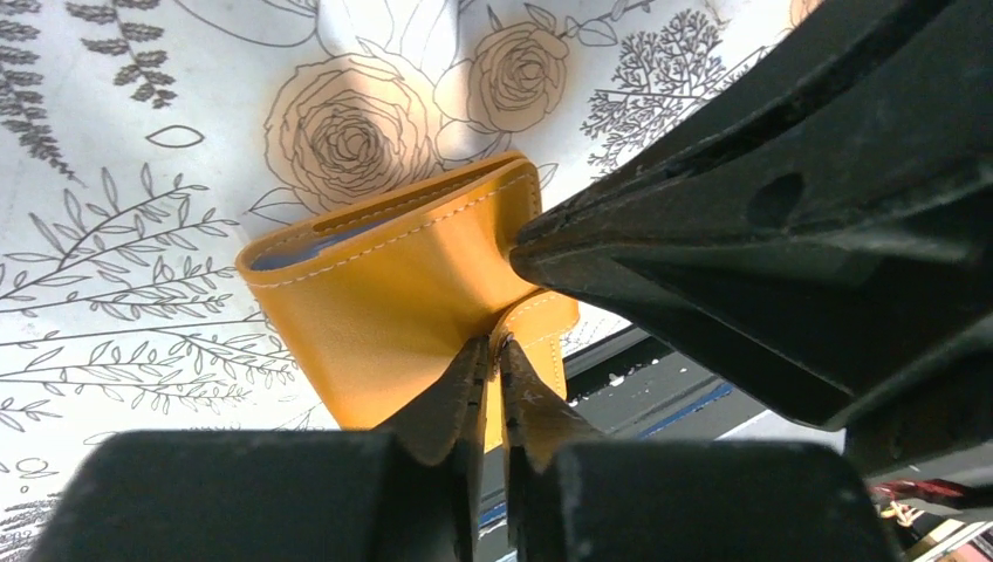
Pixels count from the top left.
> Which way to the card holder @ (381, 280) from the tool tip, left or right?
Left for the card holder @ (381, 280).
